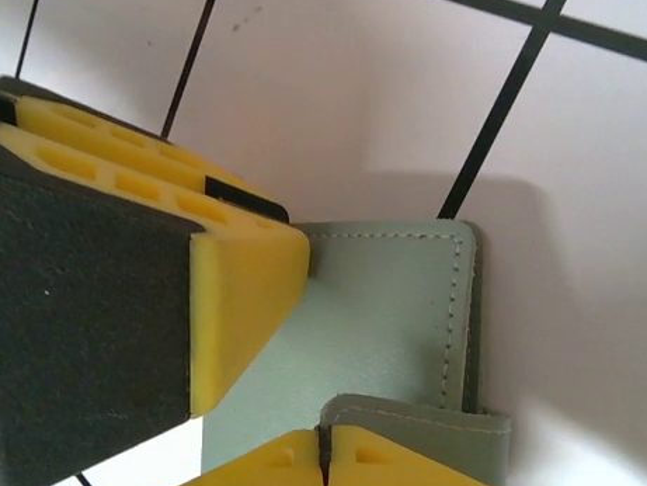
From the look of it, the spot at pixel (x=149, y=444) is 0.185 m from the camera.
From where the picture was taken, the spot at pixel (x=553, y=385) is about 0.116 m away.
Looking through the camera, the spot at pixel (x=395, y=357) is about 0.113 m away.
Measured from the camera, the farther of the spot at pixel (x=576, y=441) and the spot at pixel (x=163, y=268) is the spot at pixel (x=576, y=441).
